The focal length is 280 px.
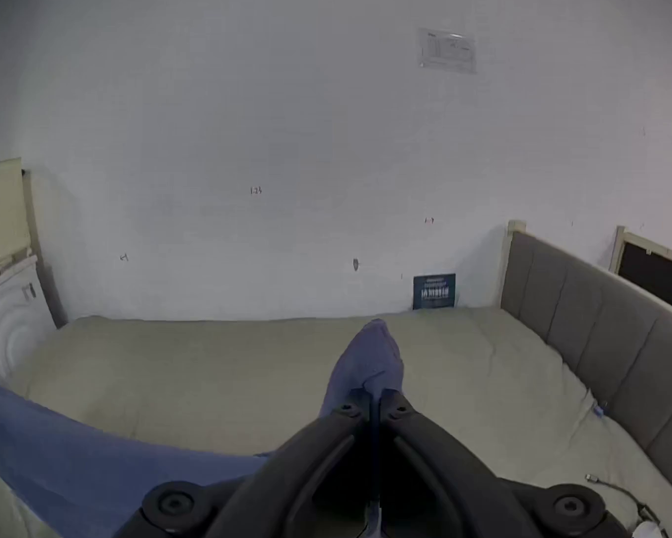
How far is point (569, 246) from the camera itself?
3.228 feet

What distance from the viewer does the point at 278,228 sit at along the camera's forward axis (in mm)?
968

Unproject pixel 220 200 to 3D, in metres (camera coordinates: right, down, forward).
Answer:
(-0.414, -0.236, 0.929)

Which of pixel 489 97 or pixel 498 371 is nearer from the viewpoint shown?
pixel 498 371

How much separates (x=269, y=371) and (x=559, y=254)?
0.92 metres

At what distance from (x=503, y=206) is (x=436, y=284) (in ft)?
1.35

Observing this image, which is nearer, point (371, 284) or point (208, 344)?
point (208, 344)

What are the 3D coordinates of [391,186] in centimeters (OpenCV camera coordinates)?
(18.4, -28.5, 91.9)

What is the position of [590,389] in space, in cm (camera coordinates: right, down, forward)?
(61.2, 30.7, 44.8)

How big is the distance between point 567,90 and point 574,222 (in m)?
0.60

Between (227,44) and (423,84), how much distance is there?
70.2cm

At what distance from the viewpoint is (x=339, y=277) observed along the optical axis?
3.391ft

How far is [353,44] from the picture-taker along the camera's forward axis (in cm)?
74.3

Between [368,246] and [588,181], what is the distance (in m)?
1.07

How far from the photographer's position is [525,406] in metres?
0.50

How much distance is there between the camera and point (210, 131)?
844 mm

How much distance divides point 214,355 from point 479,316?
0.92 meters

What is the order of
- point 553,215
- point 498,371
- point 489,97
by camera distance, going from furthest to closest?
point 553,215, point 489,97, point 498,371

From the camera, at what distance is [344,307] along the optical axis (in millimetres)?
1074

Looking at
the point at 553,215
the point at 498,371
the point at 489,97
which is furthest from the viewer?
the point at 553,215

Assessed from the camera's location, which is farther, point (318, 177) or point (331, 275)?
point (331, 275)

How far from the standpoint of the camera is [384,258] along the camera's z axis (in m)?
1.01

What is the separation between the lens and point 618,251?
38.33 inches
